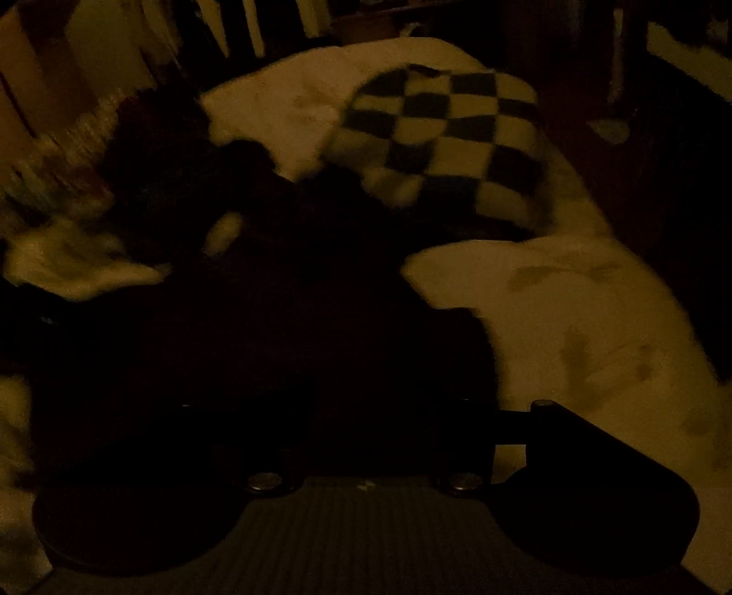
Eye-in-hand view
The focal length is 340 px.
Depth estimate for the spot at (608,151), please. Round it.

1.04 metres.

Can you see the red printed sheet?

No.

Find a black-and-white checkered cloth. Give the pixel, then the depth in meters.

(449,137), 0.30 metres

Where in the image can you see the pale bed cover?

(594,320)

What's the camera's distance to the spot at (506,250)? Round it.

0.23 metres.

